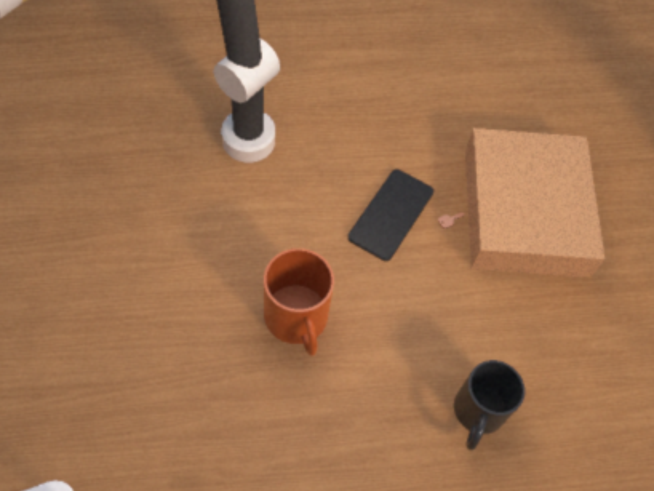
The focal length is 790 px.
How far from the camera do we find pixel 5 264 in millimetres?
1066

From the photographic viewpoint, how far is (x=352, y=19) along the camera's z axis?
52.35 inches

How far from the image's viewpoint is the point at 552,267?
3.611ft

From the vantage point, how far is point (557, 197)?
1.115 metres

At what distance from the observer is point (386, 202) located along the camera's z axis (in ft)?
3.769

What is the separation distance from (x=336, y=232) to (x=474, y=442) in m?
0.354

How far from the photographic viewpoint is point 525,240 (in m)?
1.077

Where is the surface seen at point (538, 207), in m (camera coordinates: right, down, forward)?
(0.294, -0.054, 1.104)

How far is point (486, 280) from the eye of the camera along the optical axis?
110.8 cm

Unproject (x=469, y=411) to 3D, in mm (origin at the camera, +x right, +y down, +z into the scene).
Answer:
(172, 201, 963)

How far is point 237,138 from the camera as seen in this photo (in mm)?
1152

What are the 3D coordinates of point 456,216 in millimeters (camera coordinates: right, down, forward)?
(189, -42, 1152)

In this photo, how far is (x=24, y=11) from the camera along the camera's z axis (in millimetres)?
1289
